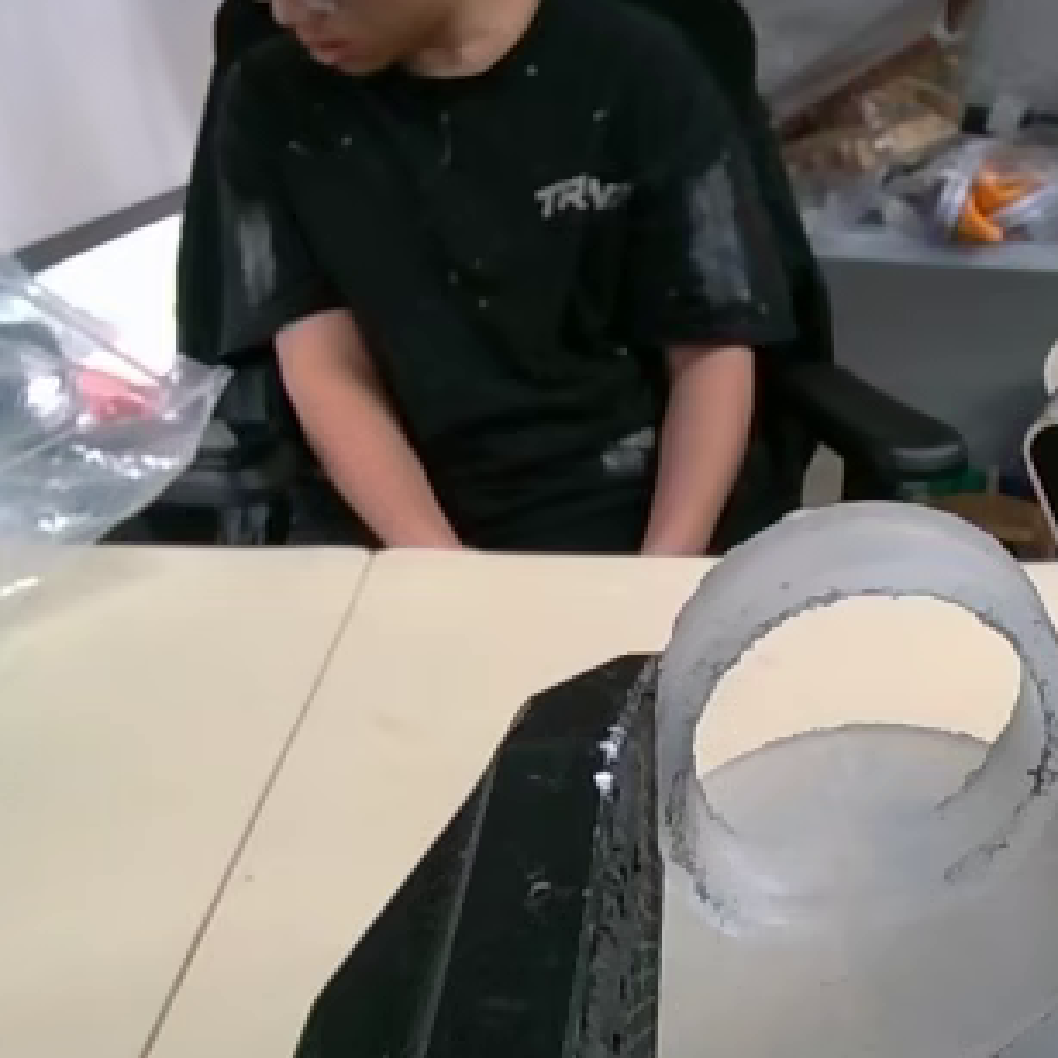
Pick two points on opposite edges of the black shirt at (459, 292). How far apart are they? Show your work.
True size ≈ 43.4 cm
Edges: (228, 347), (762, 222)
Size in pixels = √((762 - 228)² + (347 - 222)²) = 548 px
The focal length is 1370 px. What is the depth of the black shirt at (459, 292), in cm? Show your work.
Depth = focal length × true size / size in pixels = 1370 × 43.4 / 548 = 108.5 cm
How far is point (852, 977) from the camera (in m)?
0.096
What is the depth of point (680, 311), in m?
1.054
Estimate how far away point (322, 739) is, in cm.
50.1
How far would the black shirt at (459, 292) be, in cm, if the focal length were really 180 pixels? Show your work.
Depth = focal length × true size / size in pixels = 180 × 43.4 / 548 = 14.3 cm
